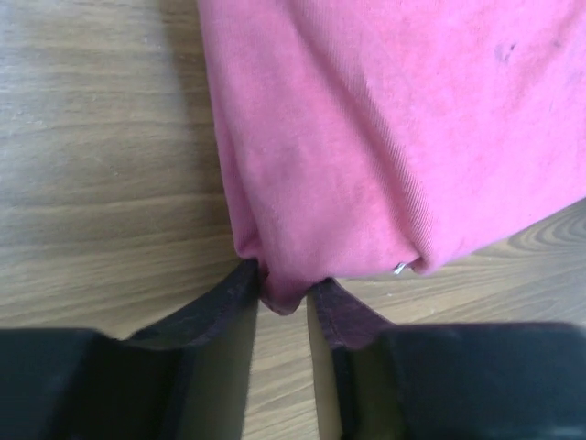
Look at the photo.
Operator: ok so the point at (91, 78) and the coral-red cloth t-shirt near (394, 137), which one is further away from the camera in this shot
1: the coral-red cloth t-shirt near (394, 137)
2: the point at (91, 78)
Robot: 1
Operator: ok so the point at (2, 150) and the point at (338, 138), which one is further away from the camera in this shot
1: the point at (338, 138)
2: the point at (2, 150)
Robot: 1
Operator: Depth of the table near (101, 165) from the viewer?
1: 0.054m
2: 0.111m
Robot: 2
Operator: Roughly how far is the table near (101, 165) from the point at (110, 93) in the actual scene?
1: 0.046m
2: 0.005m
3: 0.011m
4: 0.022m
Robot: 4
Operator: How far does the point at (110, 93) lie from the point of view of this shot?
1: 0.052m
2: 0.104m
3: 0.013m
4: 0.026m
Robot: 2
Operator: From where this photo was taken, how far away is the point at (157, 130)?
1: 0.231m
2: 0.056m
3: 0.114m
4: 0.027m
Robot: 3
